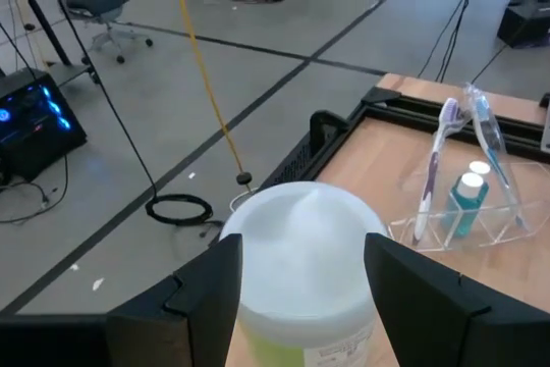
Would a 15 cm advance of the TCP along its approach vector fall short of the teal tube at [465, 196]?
Yes.
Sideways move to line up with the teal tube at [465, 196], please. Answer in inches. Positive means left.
-8.4
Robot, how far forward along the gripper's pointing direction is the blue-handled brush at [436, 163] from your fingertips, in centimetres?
28.7
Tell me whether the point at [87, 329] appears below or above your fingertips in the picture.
Below.
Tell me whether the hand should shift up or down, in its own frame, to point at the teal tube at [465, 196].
down
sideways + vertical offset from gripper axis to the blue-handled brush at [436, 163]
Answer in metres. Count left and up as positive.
-0.188, -0.054
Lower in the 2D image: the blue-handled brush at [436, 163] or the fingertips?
The fingertips.
